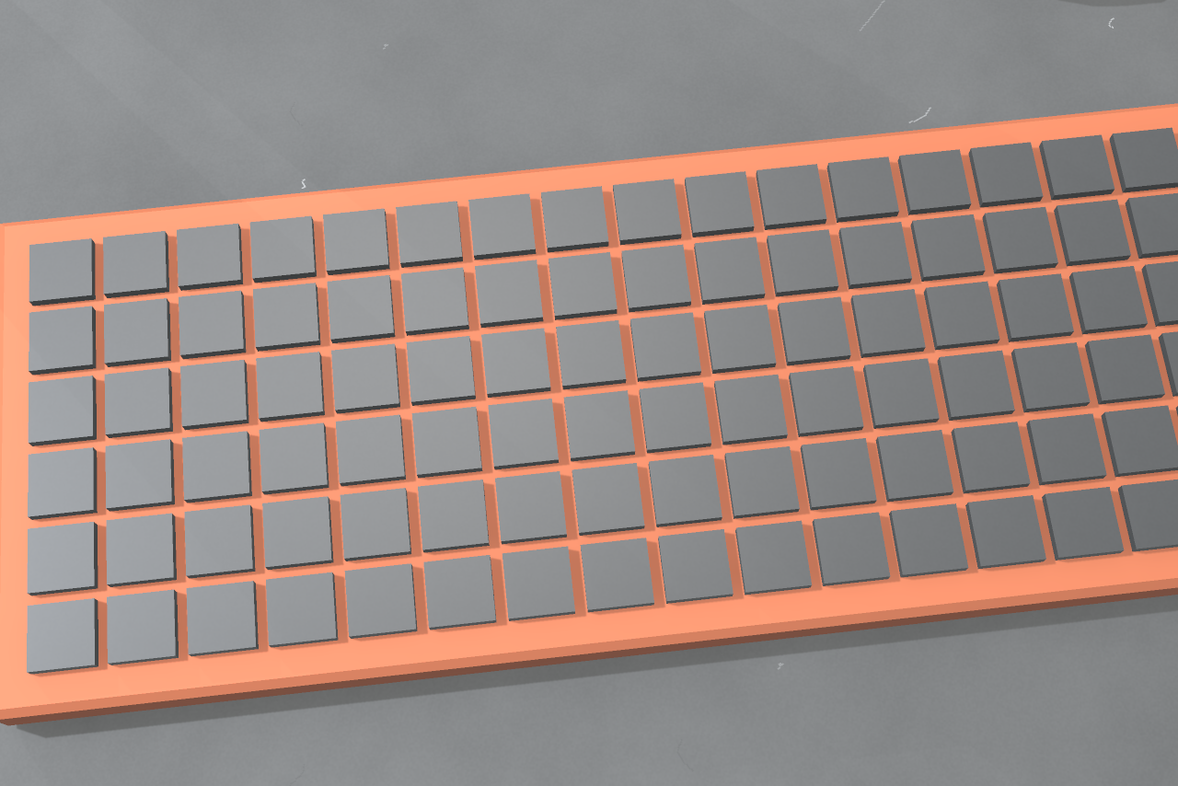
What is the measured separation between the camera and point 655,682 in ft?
1.27

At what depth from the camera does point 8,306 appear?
1.327ft

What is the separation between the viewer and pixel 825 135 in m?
0.43

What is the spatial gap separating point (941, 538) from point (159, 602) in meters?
0.19

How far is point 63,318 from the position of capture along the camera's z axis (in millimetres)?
400

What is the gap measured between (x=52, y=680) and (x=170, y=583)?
1.37 inches

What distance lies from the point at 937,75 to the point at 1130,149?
0.06 m

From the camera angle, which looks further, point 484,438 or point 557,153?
point 557,153

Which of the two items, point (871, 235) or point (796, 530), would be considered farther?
point (871, 235)

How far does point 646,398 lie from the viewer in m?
0.39

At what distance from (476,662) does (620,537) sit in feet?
0.15

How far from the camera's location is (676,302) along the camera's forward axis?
15.77 inches

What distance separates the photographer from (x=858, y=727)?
382mm

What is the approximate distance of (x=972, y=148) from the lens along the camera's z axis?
41.5 centimetres

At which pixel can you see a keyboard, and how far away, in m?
[586,411], 0.391 m

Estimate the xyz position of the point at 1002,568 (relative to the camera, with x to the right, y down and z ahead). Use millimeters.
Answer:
(100, 42, 381)

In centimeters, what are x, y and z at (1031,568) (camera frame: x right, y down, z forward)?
(10.7, 4.2, 38.1)

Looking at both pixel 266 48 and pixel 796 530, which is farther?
pixel 266 48
